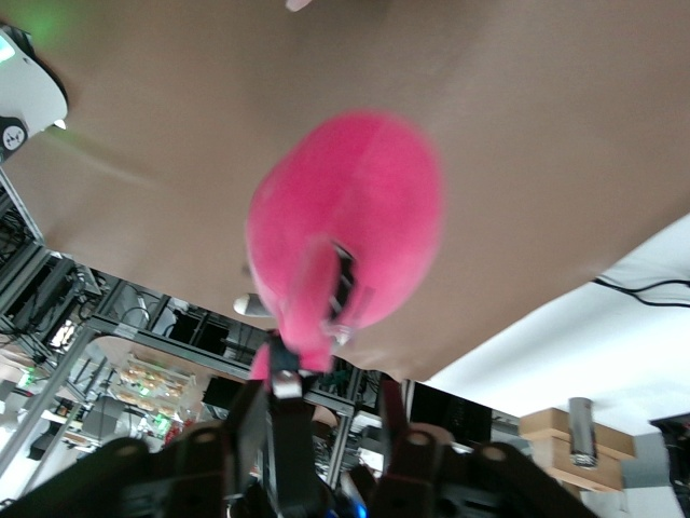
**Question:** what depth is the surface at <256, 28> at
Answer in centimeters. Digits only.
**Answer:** 51.8

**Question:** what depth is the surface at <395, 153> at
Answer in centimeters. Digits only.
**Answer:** 30.5

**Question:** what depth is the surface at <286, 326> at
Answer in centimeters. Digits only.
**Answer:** 28.1

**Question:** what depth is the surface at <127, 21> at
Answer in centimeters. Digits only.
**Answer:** 55.2

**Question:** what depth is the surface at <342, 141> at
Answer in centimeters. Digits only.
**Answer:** 31.0

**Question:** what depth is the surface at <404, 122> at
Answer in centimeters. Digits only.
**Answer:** 57.6

